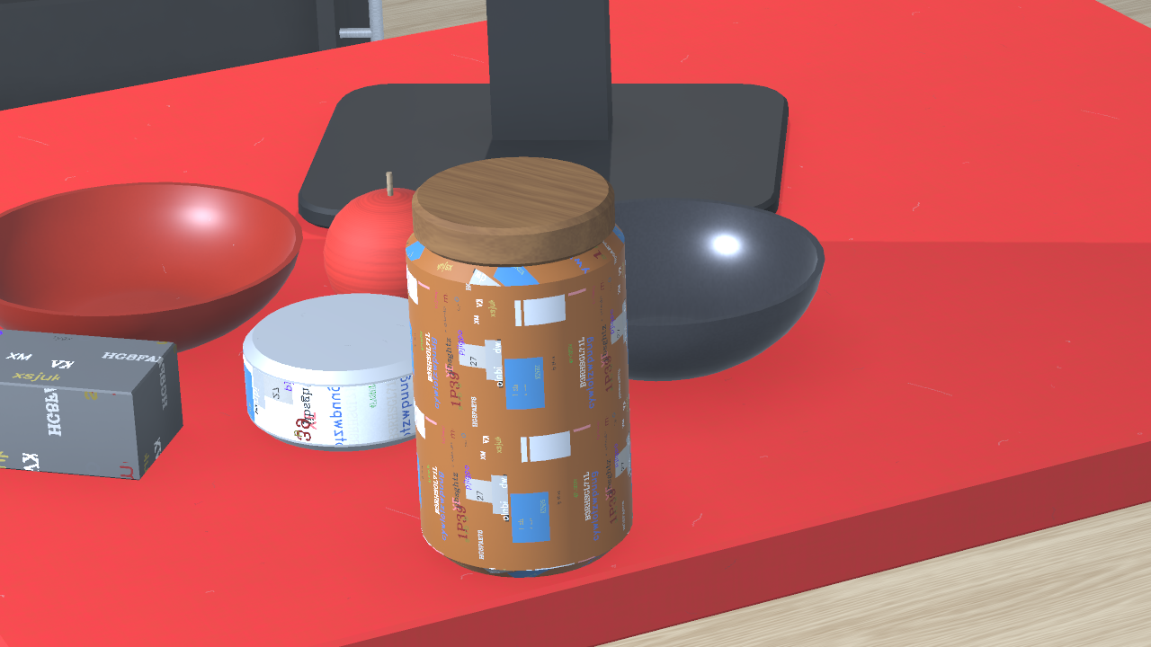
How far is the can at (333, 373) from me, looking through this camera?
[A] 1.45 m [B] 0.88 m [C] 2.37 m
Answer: A
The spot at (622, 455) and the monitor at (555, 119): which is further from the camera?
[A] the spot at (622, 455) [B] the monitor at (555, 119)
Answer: B
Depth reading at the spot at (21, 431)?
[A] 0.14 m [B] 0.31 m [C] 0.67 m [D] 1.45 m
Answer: D
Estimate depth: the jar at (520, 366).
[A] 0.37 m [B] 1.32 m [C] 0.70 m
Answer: B
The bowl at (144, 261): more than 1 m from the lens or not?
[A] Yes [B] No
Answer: A
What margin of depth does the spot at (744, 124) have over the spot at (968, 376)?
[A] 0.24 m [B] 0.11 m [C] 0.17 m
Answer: A
